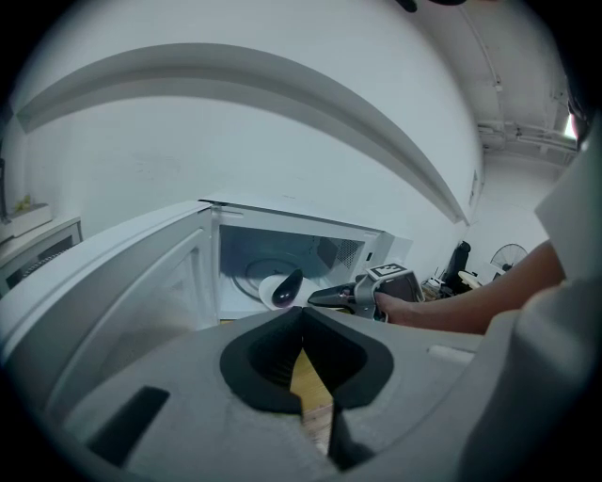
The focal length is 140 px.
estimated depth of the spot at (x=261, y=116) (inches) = 18.2
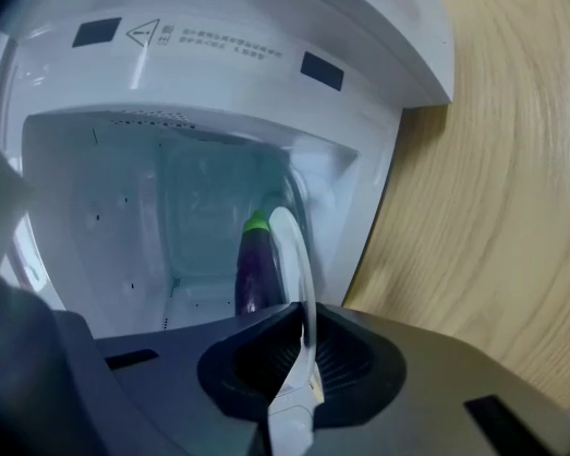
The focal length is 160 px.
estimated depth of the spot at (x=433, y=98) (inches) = 2.2
